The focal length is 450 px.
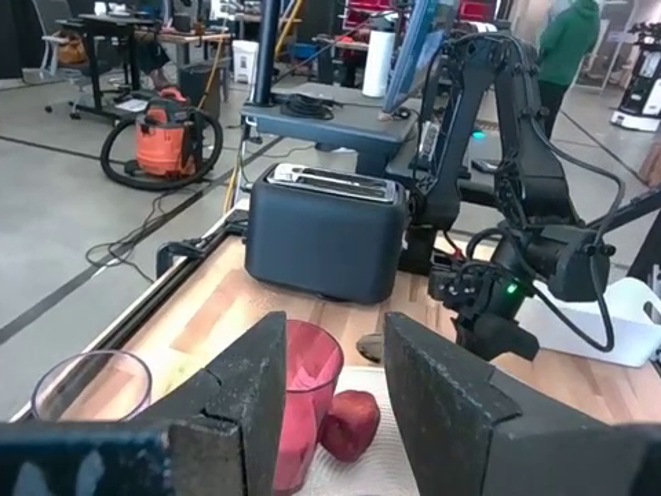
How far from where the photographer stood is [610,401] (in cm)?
60.5

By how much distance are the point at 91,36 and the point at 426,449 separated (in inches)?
194.51

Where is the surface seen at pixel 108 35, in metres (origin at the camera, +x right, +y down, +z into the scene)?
(-2.094, -2.004, 4.035)

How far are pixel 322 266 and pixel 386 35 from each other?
3.600ft

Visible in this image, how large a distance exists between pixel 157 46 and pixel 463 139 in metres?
4.767

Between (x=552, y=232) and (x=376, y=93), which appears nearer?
(x=552, y=232)

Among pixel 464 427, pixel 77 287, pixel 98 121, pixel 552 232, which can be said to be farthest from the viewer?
pixel 98 121

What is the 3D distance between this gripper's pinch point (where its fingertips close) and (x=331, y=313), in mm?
596

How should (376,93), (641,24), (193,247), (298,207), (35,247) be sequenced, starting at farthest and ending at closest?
(641,24) → (35,247) → (376,93) → (193,247) → (298,207)

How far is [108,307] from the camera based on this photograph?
1.945 meters

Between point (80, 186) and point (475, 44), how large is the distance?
3.086 m

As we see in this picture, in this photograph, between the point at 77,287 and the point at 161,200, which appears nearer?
the point at 77,287

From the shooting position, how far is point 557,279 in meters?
0.486

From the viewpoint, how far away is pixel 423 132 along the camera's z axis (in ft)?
4.058

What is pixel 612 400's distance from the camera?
0.608 m

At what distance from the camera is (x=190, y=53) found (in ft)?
16.028

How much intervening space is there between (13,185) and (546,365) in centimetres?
341.2

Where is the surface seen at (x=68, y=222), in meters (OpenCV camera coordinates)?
(-1.575, -0.153, 2.552)

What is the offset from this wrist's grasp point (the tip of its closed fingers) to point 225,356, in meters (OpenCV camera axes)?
(-0.020, -0.001, -0.031)

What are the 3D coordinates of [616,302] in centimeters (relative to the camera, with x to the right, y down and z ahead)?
(45.1, 8.7, 73.9)

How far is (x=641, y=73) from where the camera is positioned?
5727 mm

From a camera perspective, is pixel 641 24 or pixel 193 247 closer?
pixel 193 247

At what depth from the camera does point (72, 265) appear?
7.200 ft

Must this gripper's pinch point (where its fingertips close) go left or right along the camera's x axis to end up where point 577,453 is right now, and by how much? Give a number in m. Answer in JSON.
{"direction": "right", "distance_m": 0.023}

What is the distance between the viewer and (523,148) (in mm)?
553

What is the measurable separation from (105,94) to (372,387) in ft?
16.559

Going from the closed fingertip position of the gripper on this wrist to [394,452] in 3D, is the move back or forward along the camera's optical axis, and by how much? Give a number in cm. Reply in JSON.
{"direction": "forward", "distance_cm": 37.9}
